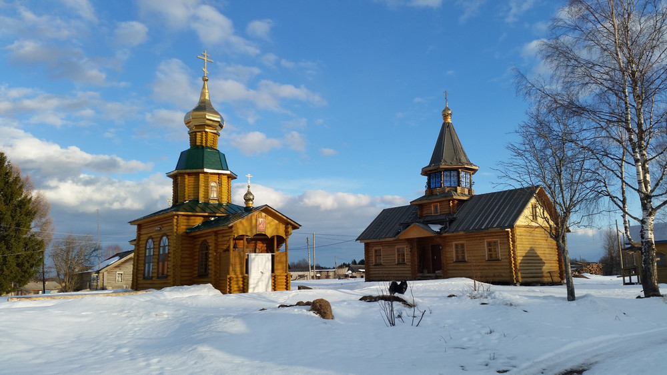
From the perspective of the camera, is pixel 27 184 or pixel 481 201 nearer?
pixel 481 201

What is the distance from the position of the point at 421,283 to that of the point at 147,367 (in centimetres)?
1514

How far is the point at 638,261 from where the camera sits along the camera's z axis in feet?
82.7

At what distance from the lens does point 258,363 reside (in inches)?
305

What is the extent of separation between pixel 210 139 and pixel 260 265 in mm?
9669

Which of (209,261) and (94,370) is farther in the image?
(209,261)

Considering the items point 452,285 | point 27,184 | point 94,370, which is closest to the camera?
point 94,370

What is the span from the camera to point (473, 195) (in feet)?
93.6

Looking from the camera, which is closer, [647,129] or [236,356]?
[236,356]

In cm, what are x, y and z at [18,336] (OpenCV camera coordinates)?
(-696, 329, 1015)

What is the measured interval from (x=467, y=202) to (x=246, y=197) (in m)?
13.3

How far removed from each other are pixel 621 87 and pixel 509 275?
36.5 ft

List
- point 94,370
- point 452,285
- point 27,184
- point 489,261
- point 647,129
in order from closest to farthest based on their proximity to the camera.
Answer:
point 94,370, point 647,129, point 452,285, point 489,261, point 27,184

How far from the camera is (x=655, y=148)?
15.5 meters

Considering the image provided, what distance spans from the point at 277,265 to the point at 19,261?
1734 centimetres

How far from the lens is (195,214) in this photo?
24.1 metres

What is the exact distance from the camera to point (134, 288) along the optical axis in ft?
87.2

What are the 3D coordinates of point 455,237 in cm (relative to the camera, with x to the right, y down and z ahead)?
(690, 284, 2591)

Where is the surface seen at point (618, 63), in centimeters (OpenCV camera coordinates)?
(941, -411, 1517)

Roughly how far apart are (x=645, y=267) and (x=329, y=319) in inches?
442

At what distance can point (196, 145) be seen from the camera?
27625mm

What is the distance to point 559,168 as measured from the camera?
52.4ft

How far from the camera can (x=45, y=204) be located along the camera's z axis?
3609 centimetres
